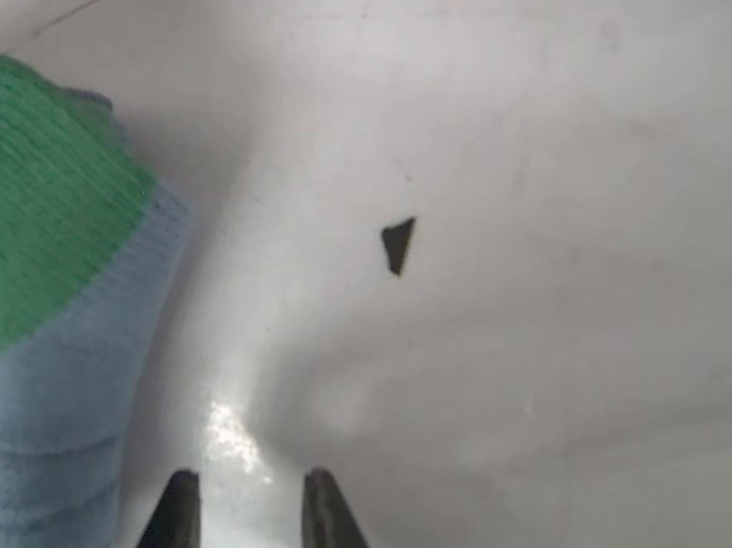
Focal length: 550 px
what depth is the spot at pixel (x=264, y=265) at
Around 0.109 m.

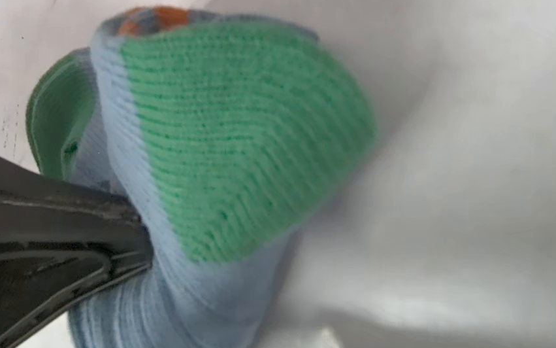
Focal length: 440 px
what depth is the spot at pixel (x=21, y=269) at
Around 0.115 m.

